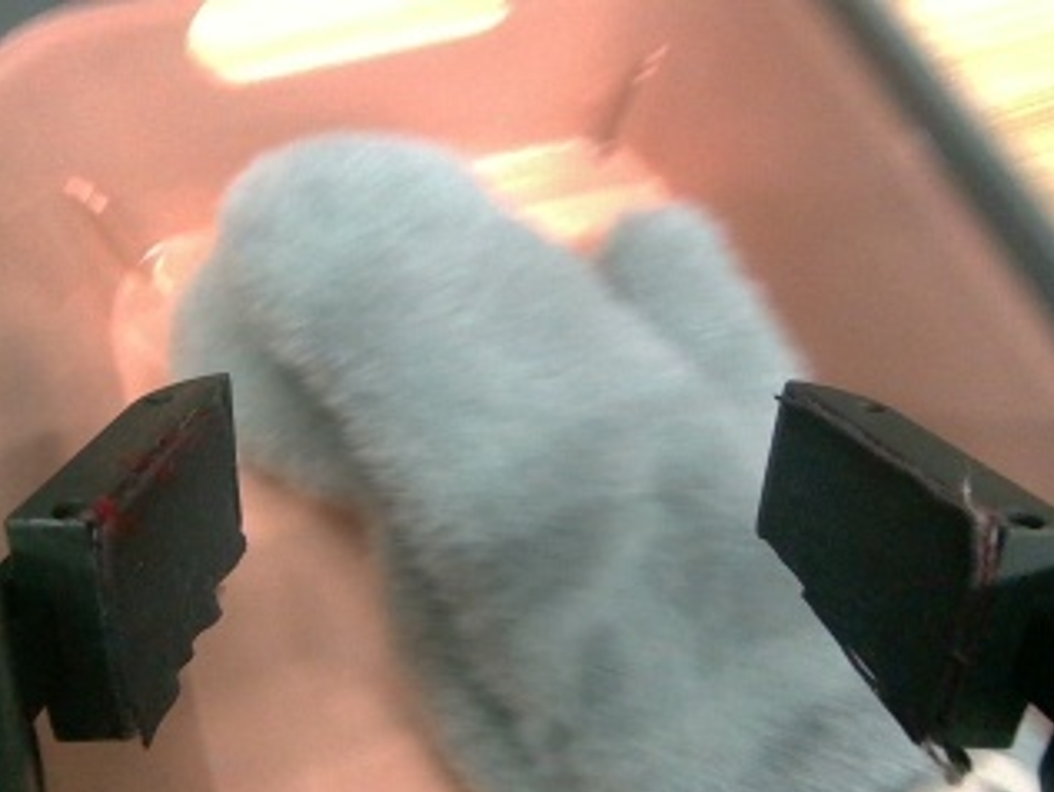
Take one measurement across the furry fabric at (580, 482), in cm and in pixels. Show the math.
Actual size ≈ 10.7 cm
Opposite edges: (396, 614), (783, 338)
Size in pixels = √((783 − 396)² + (614 − 338)²) = 475 px
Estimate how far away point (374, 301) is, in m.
0.141
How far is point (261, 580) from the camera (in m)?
0.179
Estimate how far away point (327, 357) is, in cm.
13.3
